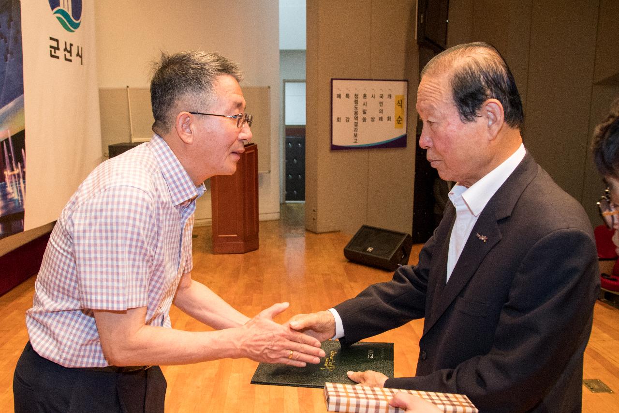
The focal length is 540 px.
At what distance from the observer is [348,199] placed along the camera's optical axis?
287 inches

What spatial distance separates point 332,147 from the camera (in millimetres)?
7074

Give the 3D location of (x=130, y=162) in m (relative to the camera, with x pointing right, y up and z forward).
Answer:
(-0.45, 0.11, 1.37)

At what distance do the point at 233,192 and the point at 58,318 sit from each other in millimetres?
4501

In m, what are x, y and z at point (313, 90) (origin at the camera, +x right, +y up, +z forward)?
(0.05, 1.51, 7.03)

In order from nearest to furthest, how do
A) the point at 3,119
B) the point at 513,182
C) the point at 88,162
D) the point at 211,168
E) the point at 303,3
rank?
the point at 513,182 → the point at 211,168 → the point at 3,119 → the point at 88,162 → the point at 303,3

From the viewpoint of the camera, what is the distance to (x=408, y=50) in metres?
7.20

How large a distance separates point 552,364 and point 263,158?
6.62 meters

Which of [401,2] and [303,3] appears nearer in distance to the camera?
[401,2]

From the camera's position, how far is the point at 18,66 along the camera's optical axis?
12.8 feet

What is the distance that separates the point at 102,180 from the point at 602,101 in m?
7.39

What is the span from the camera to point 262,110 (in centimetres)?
753

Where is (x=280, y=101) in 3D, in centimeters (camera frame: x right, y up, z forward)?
(-49, 177, 913)

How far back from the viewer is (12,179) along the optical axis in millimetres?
3945

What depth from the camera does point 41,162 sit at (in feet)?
14.4

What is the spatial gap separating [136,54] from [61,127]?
91.6 inches

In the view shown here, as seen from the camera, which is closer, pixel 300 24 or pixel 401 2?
pixel 401 2

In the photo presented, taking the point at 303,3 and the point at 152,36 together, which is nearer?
the point at 152,36

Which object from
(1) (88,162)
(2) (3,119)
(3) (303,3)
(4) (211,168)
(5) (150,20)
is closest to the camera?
(4) (211,168)

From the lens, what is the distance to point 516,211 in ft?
4.24

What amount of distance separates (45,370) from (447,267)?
110cm

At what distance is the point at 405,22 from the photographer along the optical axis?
7.10m

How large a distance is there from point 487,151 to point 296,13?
8647mm
